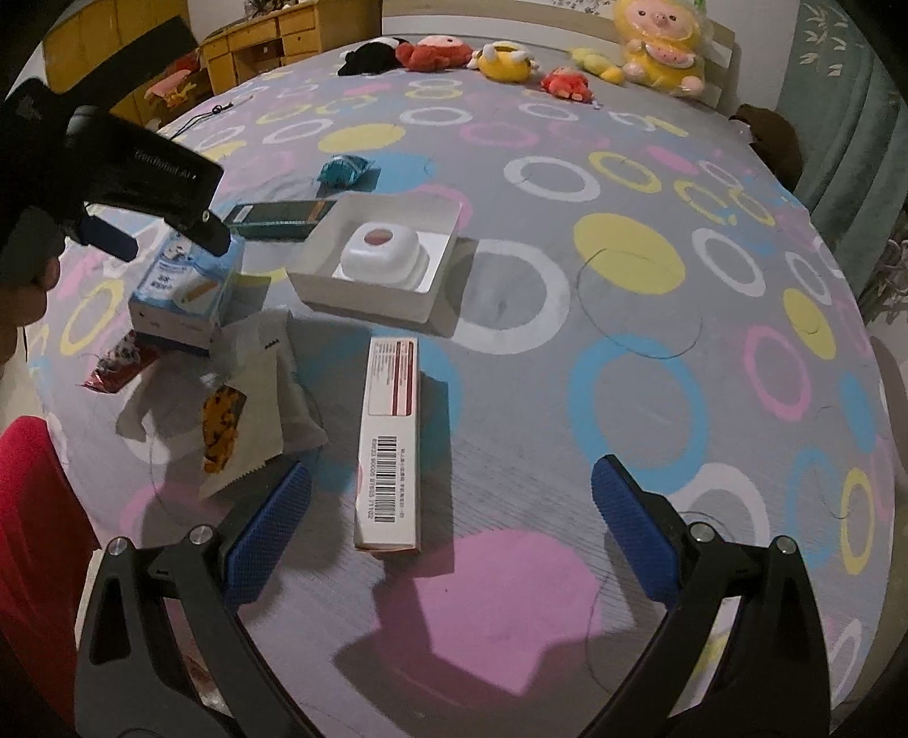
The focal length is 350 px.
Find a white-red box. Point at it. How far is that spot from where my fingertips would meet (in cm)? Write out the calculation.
Where the fingertips would meet: at (457, 461), depth ≈ 12.9 cm
White-red box: at (390, 443), depth ≈ 13.8 cm
Ahead = object depth - fingertip depth = 13.8 - 12.9 = 0.9 cm
Right of the fingertips ≈ -2.7 cm
Down from the fingertips ≈ -0.5 cm
Distance = sqrt(ahead^2 + right^2 + down^2) = sqrt(0.9^2 + (-2.7)^2 + (-0.5)^2) = 2.9 cm
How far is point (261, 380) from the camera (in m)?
0.151
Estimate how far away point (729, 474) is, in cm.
16.1
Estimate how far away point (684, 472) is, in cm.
16.4
